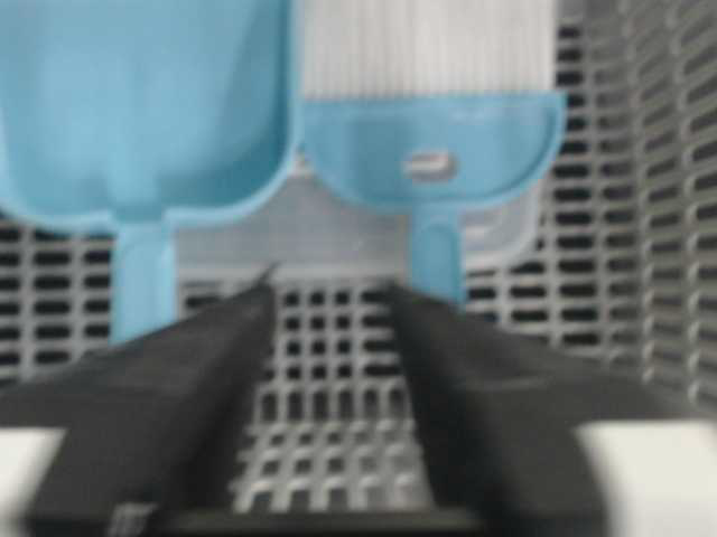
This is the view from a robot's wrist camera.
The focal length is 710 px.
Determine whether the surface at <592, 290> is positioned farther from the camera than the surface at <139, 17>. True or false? True.
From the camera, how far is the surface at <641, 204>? 0.391 m.
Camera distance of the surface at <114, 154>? 0.347 m.
